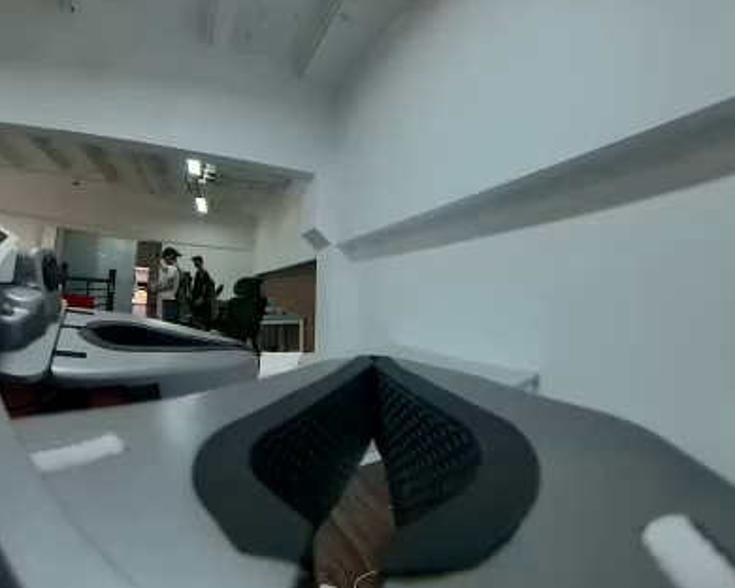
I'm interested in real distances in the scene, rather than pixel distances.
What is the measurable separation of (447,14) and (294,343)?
4175 millimetres

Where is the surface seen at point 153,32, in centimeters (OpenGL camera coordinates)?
(-197.9, 213.2, -148.5)

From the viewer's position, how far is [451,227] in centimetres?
138.7

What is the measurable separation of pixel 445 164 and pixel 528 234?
488mm

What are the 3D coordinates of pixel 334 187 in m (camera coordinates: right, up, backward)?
(-0.302, 0.931, -2.388)

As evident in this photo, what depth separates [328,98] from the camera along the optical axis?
232.3 cm

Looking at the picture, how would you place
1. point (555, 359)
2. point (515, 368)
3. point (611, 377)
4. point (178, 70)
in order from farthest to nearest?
1. point (178, 70)
2. point (515, 368)
3. point (555, 359)
4. point (611, 377)

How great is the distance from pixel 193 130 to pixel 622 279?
276.6cm

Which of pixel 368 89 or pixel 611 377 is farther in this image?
pixel 368 89

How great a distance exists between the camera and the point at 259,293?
8.449ft

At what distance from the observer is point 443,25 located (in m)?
1.04

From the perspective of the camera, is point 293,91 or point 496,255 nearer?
point 496,255

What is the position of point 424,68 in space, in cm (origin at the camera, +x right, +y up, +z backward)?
(31.5, 121.5, -121.8)

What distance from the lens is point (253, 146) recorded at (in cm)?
206.1

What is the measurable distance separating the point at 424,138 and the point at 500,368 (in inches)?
45.47

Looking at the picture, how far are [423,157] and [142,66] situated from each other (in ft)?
8.14

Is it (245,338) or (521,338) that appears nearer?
(521,338)

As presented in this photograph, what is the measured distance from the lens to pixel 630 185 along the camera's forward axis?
2.112 ft

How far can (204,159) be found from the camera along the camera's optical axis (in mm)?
2023

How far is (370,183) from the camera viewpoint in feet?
5.94

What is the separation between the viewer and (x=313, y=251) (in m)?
3.13

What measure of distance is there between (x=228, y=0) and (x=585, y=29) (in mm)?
2346

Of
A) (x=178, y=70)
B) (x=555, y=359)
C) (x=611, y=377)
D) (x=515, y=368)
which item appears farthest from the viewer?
(x=178, y=70)
